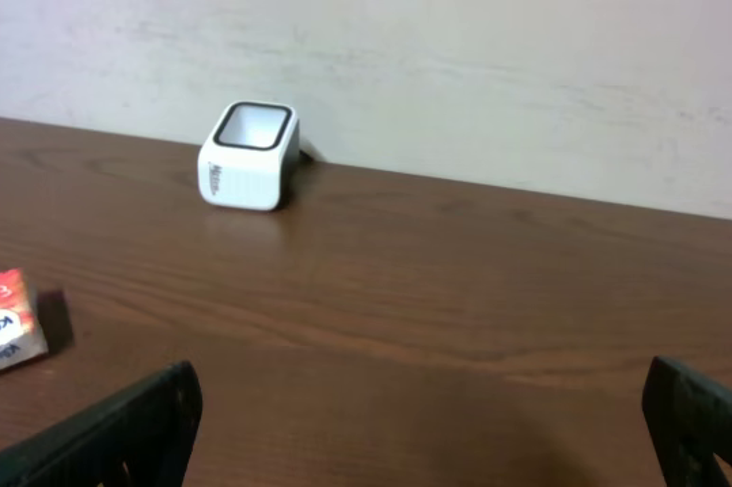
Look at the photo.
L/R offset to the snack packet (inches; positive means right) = -10
